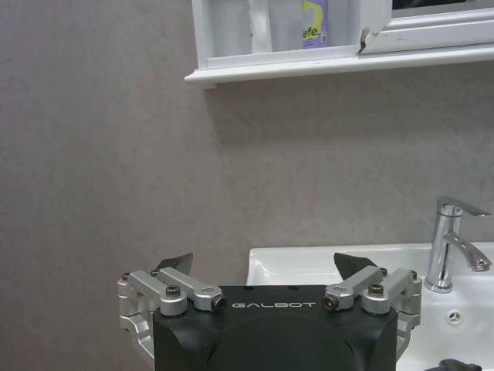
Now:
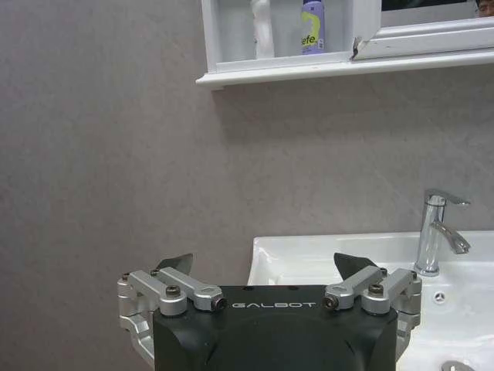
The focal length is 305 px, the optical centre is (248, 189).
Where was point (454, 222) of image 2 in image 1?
[469, 235]
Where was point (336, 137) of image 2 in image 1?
[340, 140]
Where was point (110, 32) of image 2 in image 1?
[93, 25]
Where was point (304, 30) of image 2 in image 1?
[305, 22]
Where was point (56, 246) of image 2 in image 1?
[37, 257]
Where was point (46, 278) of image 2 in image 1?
[27, 291]
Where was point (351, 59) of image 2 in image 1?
[358, 53]
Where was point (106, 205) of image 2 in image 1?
[90, 214]
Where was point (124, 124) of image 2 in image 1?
[109, 126]
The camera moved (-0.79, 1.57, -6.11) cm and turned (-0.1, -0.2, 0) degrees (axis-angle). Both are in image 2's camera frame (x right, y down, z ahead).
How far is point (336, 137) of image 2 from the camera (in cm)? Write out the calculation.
Match in image 1: (340, 140)
Lens distortion: small
Corrected for the turn = (340, 140) rotated by (0.1, 0.2, 0) degrees = (341, 139)
Disparity in x = 341 - 336 = 5 px, too small to triangulate
Depth ≈ 70.5 cm
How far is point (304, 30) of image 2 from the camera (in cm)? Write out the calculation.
Match in image 1: (305, 22)
Lens distortion: small
Corrected for the turn = (305, 22) rotated by (0.1, 0.2, 0) degrees = (306, 21)
Disparity in y = 21 - 30 = -9 px, too small to triangulate
Depth ≈ 58.6 cm
